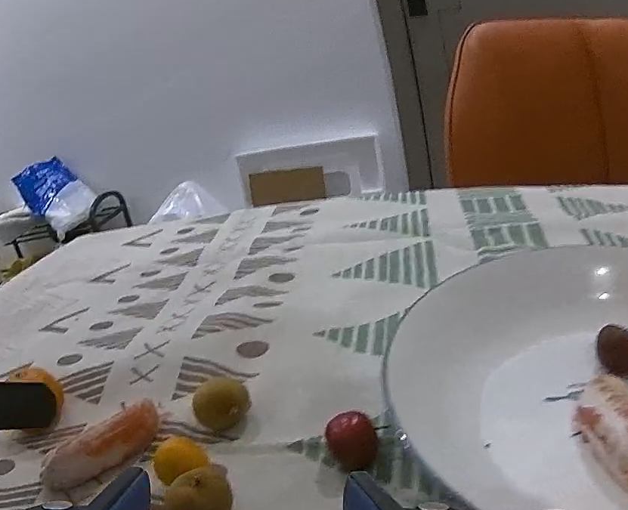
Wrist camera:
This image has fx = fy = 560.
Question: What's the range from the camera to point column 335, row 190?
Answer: 1774 millimetres

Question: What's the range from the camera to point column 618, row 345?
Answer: 231 millimetres

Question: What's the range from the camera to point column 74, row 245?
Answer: 612 millimetres

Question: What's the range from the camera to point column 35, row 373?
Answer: 287 millimetres

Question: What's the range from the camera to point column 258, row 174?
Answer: 1790 millimetres

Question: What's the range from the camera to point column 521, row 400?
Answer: 235 millimetres

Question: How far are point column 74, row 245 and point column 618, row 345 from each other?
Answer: 566 millimetres

